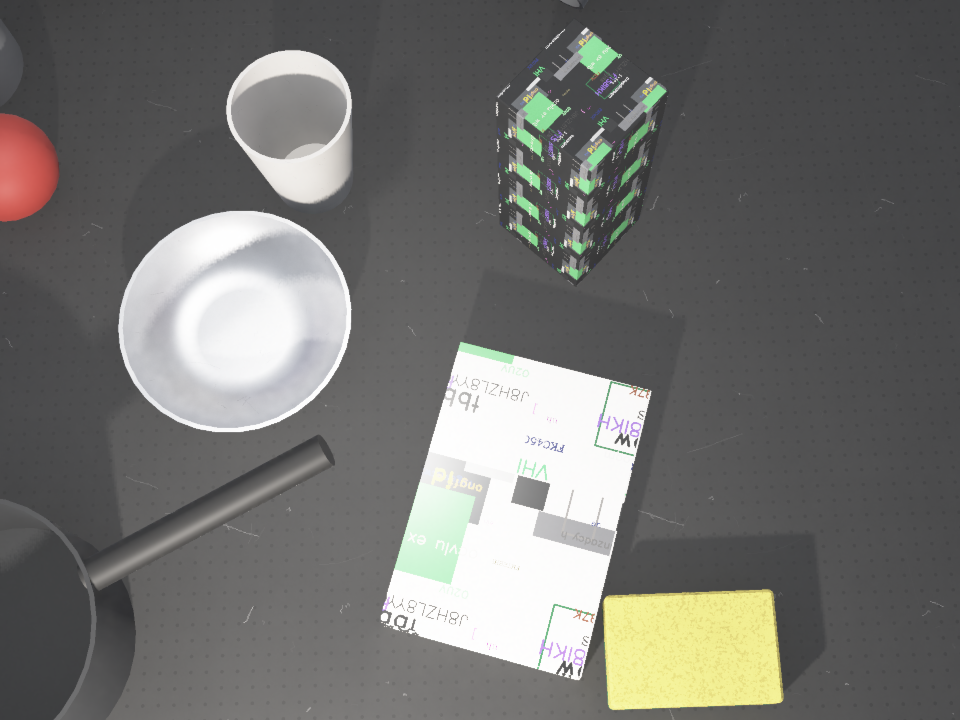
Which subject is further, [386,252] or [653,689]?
[386,252]

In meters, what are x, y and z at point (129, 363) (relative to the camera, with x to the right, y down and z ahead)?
(-0.244, 0.002, 0.901)

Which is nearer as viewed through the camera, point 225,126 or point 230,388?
point 230,388

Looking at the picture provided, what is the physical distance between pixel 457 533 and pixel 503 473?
51 mm

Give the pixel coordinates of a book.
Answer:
(517, 510)

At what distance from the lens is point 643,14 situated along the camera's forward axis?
3.313 feet

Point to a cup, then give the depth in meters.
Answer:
(294, 125), 0.955 meters

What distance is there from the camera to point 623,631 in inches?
33.29

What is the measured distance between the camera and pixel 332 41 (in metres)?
1.010

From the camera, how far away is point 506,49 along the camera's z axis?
3.295ft

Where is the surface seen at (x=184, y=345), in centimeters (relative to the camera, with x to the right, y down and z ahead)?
(-21.4, -1.0, 93.8)

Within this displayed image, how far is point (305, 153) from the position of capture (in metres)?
0.979

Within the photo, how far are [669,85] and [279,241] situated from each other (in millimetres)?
320

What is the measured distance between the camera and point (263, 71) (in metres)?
0.887

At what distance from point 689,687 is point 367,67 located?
1.700 ft

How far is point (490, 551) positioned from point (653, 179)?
1.014 feet

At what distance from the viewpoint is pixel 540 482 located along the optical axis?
87.4cm

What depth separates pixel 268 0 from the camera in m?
1.022

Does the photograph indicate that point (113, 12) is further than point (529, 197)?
Yes
